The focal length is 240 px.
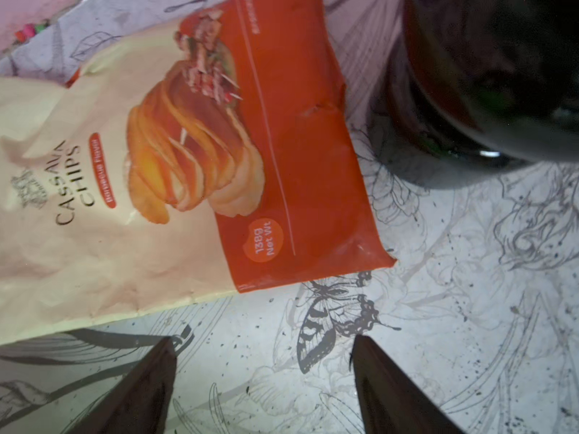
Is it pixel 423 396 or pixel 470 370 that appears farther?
pixel 470 370

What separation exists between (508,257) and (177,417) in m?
0.233

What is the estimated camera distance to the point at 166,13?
0.187m

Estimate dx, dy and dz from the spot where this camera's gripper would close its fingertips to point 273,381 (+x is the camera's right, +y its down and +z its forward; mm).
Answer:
(-2, 51, 65)

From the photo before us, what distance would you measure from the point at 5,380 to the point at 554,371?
37.0cm

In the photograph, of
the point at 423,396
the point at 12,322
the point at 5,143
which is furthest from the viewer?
the point at 5,143

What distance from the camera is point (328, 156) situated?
14.7cm

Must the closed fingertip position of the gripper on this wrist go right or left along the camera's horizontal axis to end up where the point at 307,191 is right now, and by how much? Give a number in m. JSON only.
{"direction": "right", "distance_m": 0.019}

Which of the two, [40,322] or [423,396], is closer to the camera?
[423,396]

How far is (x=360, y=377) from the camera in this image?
9.6 centimetres

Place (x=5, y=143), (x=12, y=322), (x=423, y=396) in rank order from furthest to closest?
(x=5, y=143) → (x=12, y=322) → (x=423, y=396)

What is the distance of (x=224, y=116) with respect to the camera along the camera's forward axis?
0.154 metres

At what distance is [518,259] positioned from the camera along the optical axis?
0.527 feet

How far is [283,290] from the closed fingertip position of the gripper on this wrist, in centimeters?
7.0

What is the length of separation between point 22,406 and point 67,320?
0.341 ft

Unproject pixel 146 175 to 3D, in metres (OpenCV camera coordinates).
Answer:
(-0.098, -0.026, 0.157)

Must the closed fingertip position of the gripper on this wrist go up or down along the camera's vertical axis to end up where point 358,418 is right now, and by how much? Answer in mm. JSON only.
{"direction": "down", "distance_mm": 67}

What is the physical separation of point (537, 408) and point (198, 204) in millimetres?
226

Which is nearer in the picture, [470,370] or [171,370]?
[171,370]

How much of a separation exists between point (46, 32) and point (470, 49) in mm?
312

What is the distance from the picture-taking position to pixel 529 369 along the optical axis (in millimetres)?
155

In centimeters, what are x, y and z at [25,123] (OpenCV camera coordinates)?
(-20.3, -6.7, 16.6)

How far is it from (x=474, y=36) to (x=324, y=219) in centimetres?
9.2

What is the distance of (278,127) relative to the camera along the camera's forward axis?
150mm

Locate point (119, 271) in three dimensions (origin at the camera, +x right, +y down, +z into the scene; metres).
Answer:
(-0.112, 0.033, 0.150)

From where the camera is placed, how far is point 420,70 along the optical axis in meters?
0.093

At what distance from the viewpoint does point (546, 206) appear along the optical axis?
0.163 meters
